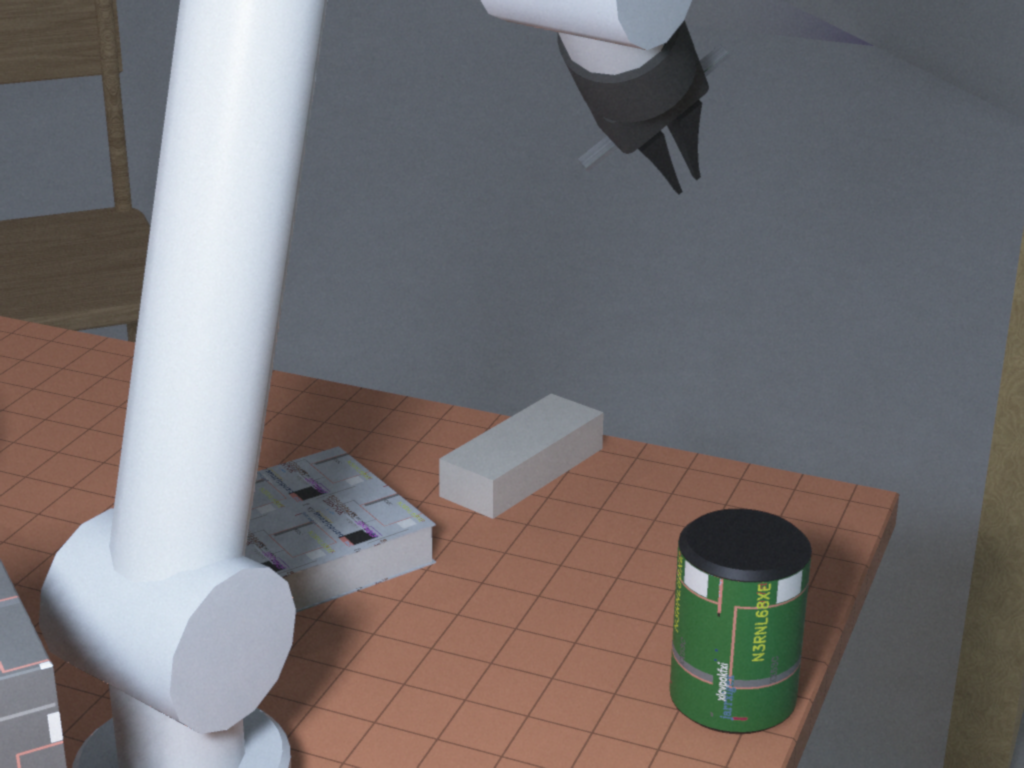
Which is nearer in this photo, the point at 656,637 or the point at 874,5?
the point at 656,637

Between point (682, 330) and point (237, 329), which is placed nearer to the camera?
point (237, 329)

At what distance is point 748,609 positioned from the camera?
37.48 inches

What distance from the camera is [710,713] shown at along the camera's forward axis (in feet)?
3.243

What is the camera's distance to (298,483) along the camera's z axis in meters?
1.186

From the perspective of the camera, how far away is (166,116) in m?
0.814

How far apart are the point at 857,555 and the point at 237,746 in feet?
1.508

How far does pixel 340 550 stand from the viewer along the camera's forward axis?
1.110 metres

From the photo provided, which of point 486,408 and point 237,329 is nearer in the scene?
point 237,329

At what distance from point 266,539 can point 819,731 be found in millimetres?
1472

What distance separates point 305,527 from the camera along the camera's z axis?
1.135 m

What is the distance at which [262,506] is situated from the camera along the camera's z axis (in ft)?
3.800

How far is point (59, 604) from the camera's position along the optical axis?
0.863m

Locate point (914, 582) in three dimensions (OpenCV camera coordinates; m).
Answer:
(0.634, 0.313, 2.756)

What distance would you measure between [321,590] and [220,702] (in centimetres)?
25.1

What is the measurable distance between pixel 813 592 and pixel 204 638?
448mm

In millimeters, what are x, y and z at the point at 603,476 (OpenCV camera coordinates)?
(66, 66, 1258)

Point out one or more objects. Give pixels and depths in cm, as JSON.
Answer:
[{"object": "can", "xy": [739, 620], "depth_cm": 95.6}]
